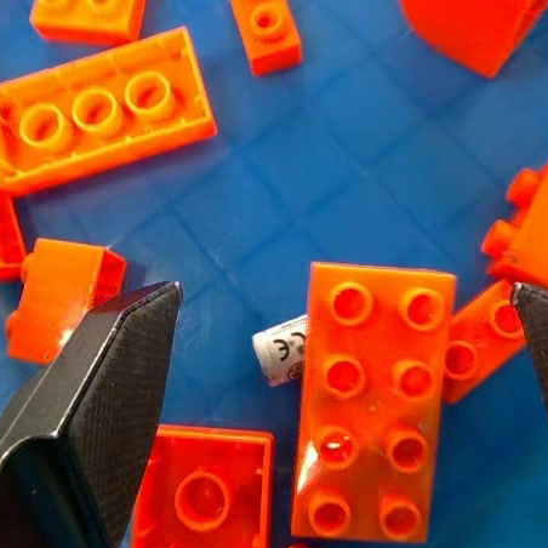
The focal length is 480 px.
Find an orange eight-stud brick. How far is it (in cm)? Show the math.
Pixel: (374, 397)
Edge pixels: (300, 398), (440, 409)
Size in pixels = √((440 − 300)² + (409 − 398)²) = 140 px
Physical size ≈ 2.9 cm
Distance from the camera = focal length × physical size ÷ size in pixels = 480 × 2.9 ÷ 140 = 9.9 cm
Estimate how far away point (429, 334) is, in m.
0.101
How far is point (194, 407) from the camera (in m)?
0.125
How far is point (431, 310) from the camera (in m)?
0.102
